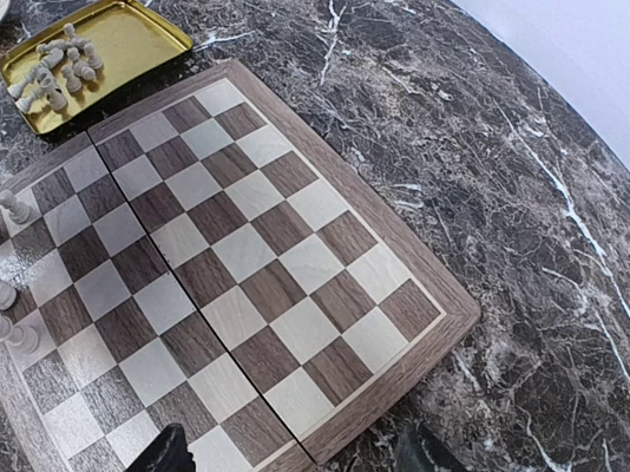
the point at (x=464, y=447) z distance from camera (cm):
23.1
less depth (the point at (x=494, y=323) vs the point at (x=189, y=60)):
point at (x=494, y=323)
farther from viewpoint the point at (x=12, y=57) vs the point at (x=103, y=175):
point at (x=12, y=57)
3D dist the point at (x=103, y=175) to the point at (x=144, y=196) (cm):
3.9
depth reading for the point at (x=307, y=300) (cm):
23.9
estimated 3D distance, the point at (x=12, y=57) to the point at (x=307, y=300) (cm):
41.9
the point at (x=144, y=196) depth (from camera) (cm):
25.6
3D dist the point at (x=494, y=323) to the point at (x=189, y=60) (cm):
35.6
